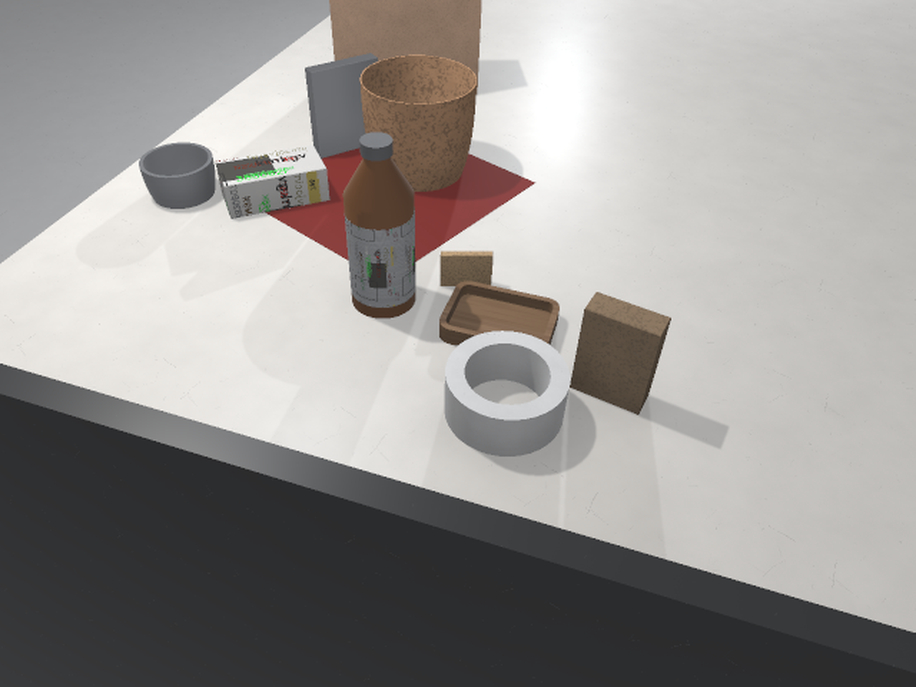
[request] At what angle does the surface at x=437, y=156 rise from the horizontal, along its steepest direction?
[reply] 84°.
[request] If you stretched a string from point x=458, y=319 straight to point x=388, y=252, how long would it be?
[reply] 4.1 in.
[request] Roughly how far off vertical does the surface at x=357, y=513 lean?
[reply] 0°.
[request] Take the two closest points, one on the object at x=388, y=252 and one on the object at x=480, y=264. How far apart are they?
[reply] 1.2 in.
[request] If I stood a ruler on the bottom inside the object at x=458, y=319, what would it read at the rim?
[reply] 0.5 in.
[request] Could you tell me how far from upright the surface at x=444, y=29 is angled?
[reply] 0°.
